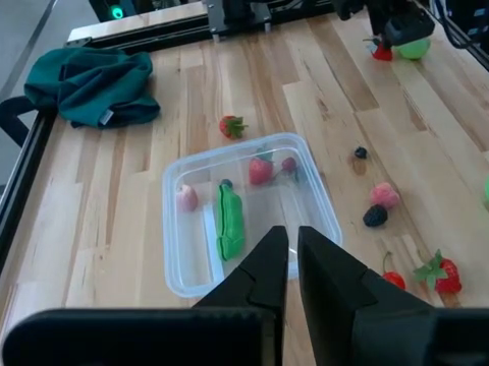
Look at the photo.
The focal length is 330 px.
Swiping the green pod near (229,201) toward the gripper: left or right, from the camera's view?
right
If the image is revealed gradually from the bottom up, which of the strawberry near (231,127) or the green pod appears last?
the strawberry
